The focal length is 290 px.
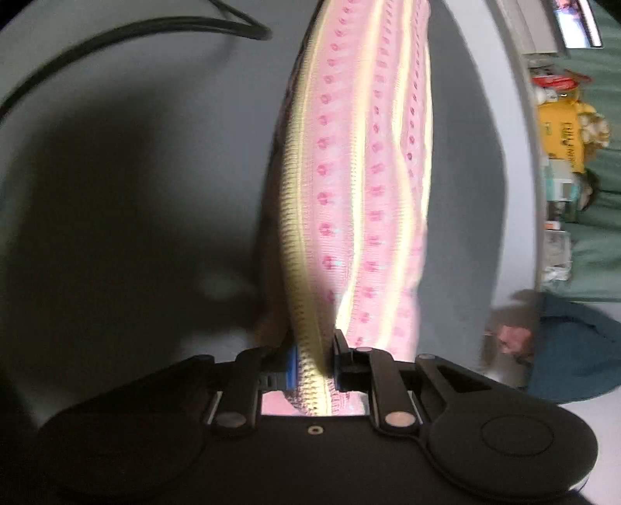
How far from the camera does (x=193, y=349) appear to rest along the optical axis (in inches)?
4.81

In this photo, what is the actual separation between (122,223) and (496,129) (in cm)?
97.1

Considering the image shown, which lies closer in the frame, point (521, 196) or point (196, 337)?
point (196, 337)

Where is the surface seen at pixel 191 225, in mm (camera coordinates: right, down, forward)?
(-55, -21, 117)

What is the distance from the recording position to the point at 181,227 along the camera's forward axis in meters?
0.114

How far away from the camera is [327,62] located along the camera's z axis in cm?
13.6

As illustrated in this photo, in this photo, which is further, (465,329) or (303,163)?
(465,329)

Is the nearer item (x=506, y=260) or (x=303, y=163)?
(x=303, y=163)

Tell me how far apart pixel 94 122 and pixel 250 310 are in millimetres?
117

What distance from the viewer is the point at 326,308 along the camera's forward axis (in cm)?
12.5

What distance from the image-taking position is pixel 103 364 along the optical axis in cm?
9.1

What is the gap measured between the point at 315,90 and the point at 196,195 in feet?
0.276

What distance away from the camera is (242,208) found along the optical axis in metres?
0.134

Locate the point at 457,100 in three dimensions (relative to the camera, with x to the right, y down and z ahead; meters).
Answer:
(0.238, -0.291, 0.382)

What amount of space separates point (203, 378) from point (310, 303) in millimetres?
58

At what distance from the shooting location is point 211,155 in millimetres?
119

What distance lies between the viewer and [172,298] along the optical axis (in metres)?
0.114
